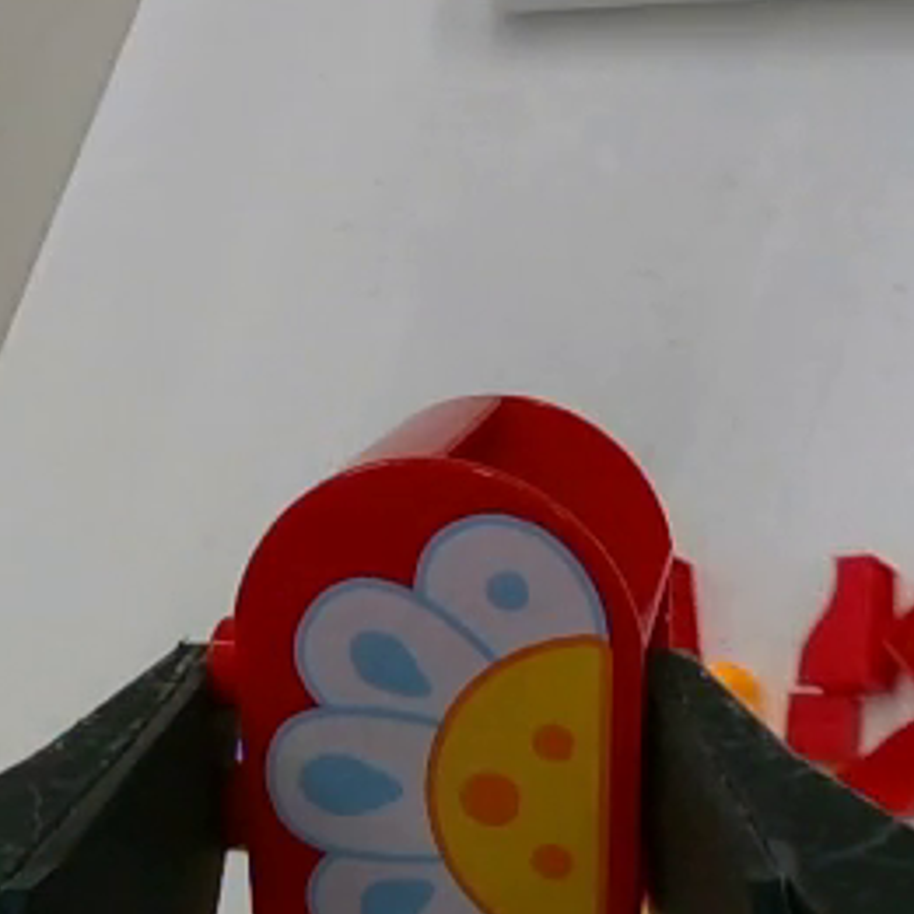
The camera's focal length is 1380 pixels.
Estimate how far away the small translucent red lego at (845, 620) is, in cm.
33.2
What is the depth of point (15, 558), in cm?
58.0
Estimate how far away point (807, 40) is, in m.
0.40
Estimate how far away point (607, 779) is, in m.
0.12
